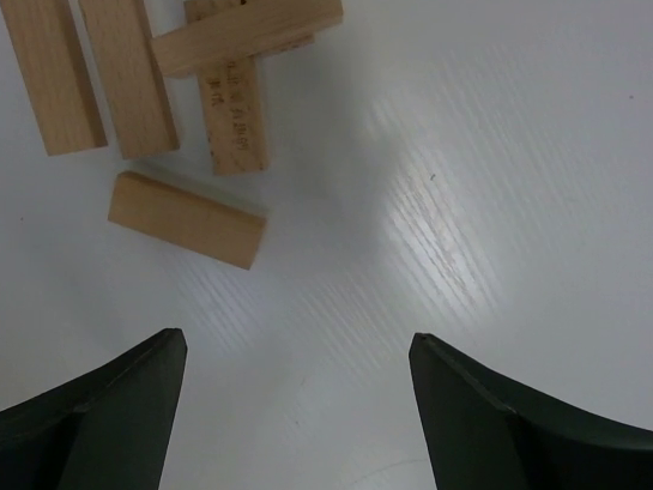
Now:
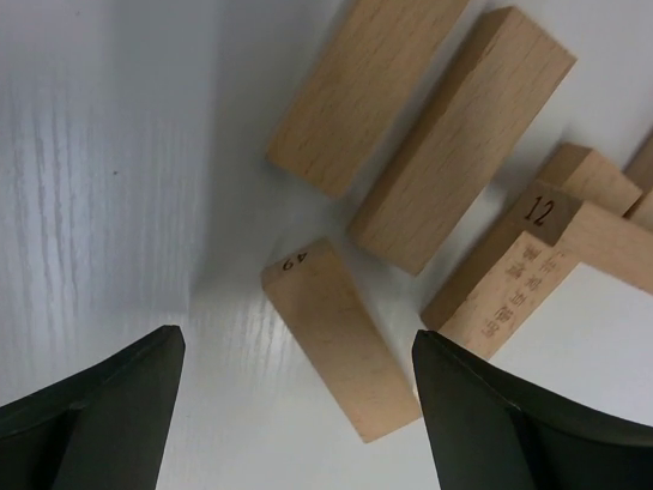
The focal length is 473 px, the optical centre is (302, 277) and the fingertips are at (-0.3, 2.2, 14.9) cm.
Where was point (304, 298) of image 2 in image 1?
[128, 208]
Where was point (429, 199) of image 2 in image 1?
[135, 106]
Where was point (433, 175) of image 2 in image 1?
[123, 94]
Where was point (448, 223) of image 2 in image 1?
[156, 108]
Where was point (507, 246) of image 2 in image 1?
[199, 92]
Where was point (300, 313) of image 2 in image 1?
[133, 217]
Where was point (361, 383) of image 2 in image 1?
[204, 231]
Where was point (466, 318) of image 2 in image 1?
[219, 149]
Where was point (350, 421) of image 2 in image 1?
[220, 259]
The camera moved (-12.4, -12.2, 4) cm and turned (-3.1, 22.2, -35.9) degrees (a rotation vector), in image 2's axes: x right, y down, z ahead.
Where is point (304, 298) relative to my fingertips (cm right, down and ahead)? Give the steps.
Same point in image 1: (128, 208)
Lens distortion: small
Without the rotation = (128, 208) rotated by (3.1, -22.2, 35.9) degrees = (-8, -12)
Shift in x = -8 - 304 = -312 px
Pixels from centre = -8 - 302 = -310 px
Depth = (focal length * move right - pixels from centre * move ahead) / shift = (473 * (-12.4) - (-310) * 4) / (-312) = (-5865.2 - (-1240)) / (-312) = -4625.2 / (-312) = 14.8 cm
Right of the camera = (x - centre x) * depth / focal length = (304 - 302) * 14.8 / 473 = 0.1 cm
Down from the camera = (y - centre y) * depth / focal length = (298 - 277) * 14.8 / 473 = 0.7 cm
Offset = (right, down, depth) - fingertips = (0.1, 0.7, 14.8) - (-0.3, 2.2, 14.9) = (0.4, -1.5, -0.1) cm
Between the fingers? maybe
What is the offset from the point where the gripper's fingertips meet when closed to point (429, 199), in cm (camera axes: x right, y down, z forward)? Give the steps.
Same point in image 1: (135, 106)
Lens distortion: small
Without the rotation = (135, 106) rotated by (3.1, -22.2, 35.9) degrees = (78, -101)
Shift in x = 78 - 429 = -351 px
Pixels from centre = 78 - 302 = -224 px
Depth = (focal length * move right - pixels from centre * move ahead) / shift = (473 * (-12.4) - (-224) * 4) / (-351) = (-5865.2 - (-896)) / (-351) = -4969.2 / (-351) = 14.2 cm
Right of the camera = (x - centre x) * depth / focal length = (429 - 302) * 14.2 / 473 = 3.8 cm
Down from the camera = (y - centre y) * depth / focal length = (199 - 277) * 14.2 / 473 = -2.3 cm
Offset = (right, down, depth) - fingertips = (3.8, -2.3, 14.2) - (-0.3, 2.2, 14.9) = (4.1, -4.5, -0.7) cm
Between the fingers? no
